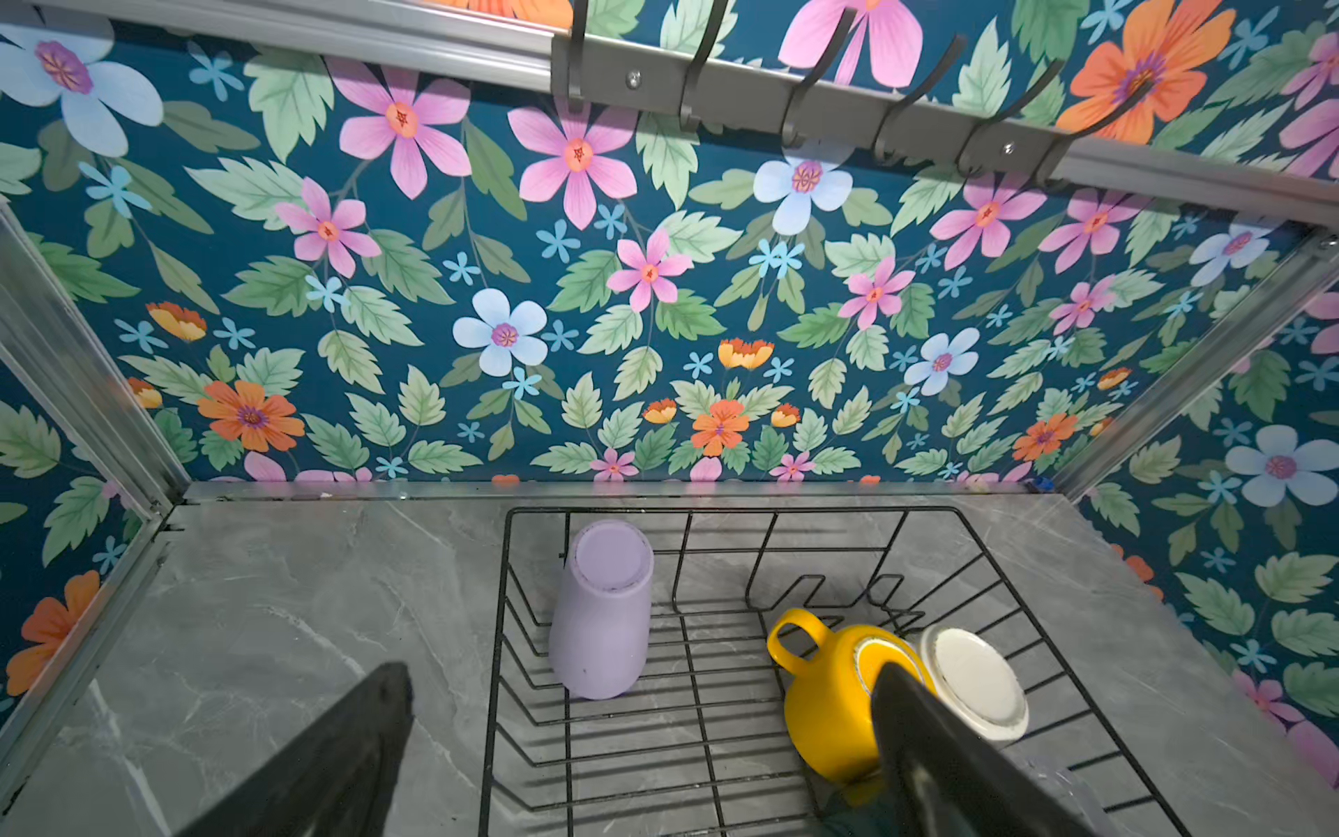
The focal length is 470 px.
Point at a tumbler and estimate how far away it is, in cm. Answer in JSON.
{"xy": [601, 615], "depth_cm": 32.1}
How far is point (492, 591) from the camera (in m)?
0.459
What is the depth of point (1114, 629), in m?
0.548
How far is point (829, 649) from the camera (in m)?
0.346
